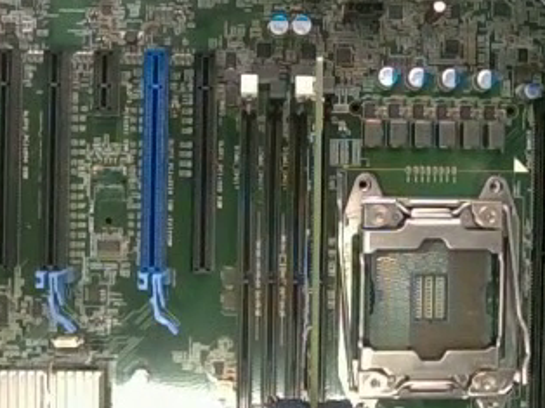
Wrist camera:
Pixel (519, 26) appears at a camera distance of 288 mm.
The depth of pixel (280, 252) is 288 mm.
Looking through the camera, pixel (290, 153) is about 286 mm away.
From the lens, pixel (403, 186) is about 289 mm away.
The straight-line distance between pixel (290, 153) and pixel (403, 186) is 50 mm.
